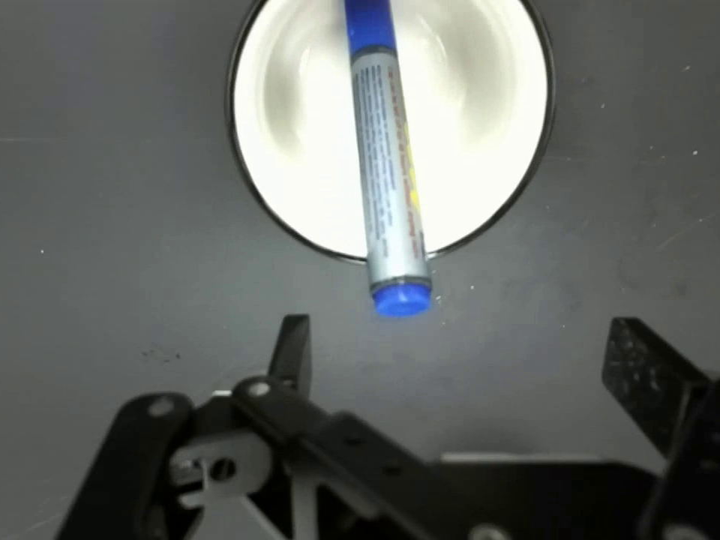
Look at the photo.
does the point at (657, 508) sit closer to the lens than the point at (622, 253) does
Answer:
yep
Quick sanity check: the point at (212, 223) more than 10 centimeters out from the camera?
Answer:
yep
The point at (687, 66) is how far from the point at (242, 69)?
Answer:
~20.4 centimeters
Is the point at (242, 69) more in the foreground than the point at (65, 364)?
Answer:
yep
